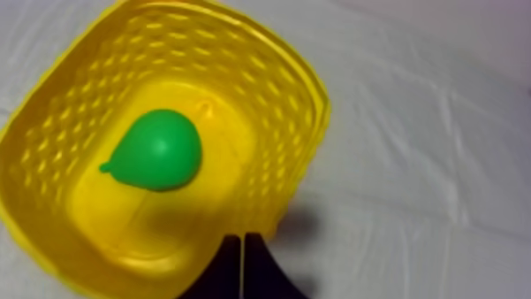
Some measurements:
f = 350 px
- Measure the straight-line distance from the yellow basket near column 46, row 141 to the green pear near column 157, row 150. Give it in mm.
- Straight line: 87 millimetres.
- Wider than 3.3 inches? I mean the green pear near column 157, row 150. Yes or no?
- no
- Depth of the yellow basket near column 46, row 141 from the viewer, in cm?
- Depth: 21.5 centimetres.
